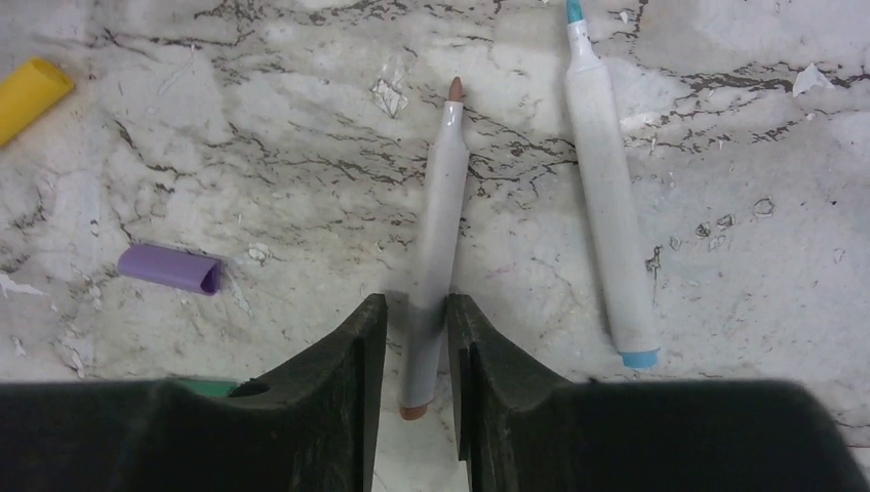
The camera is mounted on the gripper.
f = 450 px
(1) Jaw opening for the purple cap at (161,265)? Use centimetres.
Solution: 1.2 centimetres
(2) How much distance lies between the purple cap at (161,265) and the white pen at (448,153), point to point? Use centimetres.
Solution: 10.3 centimetres
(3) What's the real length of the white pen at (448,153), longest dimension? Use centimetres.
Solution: 11.6 centimetres
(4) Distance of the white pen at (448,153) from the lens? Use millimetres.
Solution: 133 millimetres
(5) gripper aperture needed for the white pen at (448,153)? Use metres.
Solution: 0.012 metres
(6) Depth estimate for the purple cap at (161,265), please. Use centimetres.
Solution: 14.8 centimetres
